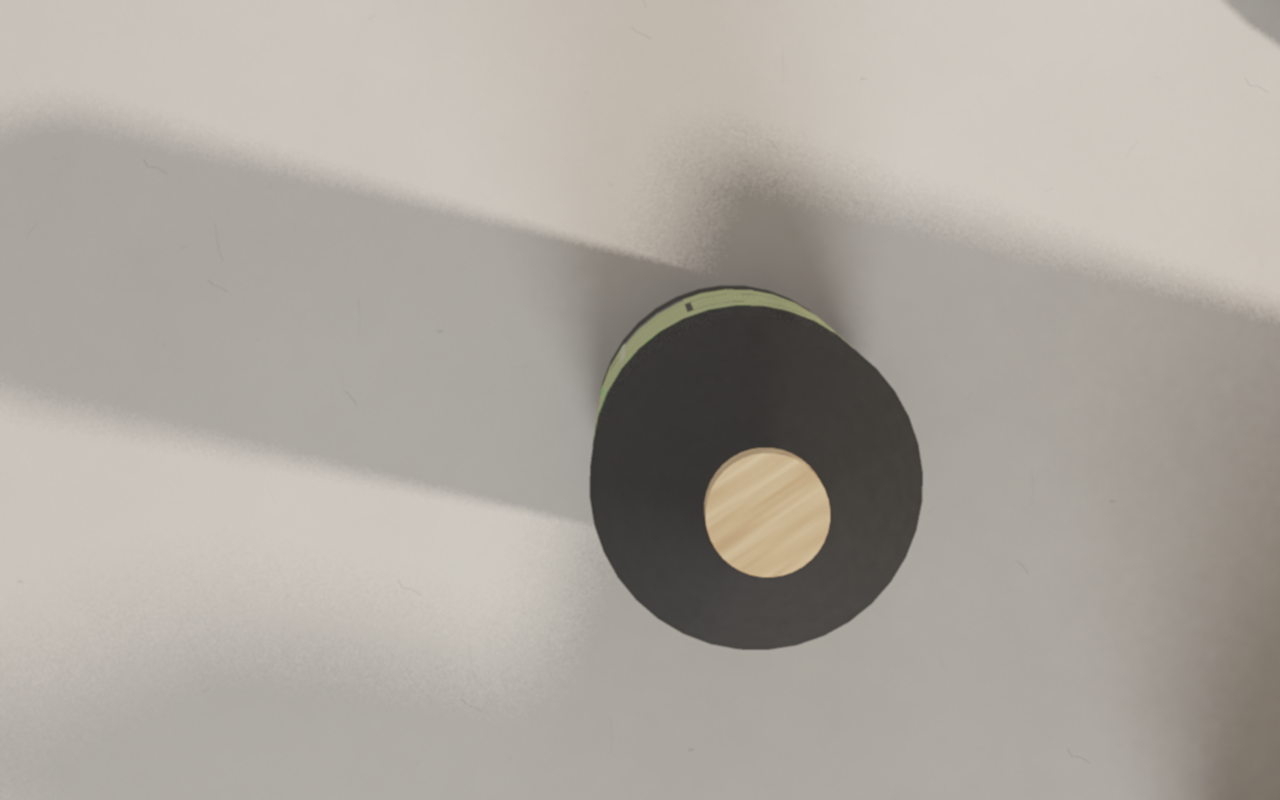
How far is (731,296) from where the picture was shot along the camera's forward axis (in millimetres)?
1053

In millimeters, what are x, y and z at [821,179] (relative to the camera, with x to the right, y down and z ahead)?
(60, -72, 1145)

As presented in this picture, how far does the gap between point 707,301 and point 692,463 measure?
0.580 feet

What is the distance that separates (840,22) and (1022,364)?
127 mm

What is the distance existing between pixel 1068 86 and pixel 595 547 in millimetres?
217

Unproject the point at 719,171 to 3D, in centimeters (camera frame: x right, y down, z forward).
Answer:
(2.6, -7.5, 114.4)

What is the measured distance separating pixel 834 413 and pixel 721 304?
12.9 centimetres

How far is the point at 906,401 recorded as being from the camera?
115.0 cm

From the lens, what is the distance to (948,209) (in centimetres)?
114.5

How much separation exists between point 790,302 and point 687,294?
2.10 inches

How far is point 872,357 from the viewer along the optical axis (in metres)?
1.149

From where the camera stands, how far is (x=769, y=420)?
2.862 feet

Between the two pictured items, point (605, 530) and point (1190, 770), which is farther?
point (1190, 770)

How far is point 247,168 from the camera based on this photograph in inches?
45.03

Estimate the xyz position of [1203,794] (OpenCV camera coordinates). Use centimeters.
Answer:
(18.7, 13.1, 115.9)

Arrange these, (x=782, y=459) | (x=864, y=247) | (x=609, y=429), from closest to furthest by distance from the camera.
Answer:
(x=782, y=459)
(x=609, y=429)
(x=864, y=247)

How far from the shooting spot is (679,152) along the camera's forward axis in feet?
3.753

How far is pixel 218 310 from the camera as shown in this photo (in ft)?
3.763

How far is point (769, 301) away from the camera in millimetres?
1036

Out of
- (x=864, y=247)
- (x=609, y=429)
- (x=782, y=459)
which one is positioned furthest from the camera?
(x=864, y=247)

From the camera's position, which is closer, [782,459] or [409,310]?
[782,459]

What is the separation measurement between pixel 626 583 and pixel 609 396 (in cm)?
6.3

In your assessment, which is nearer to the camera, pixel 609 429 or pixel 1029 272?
pixel 609 429
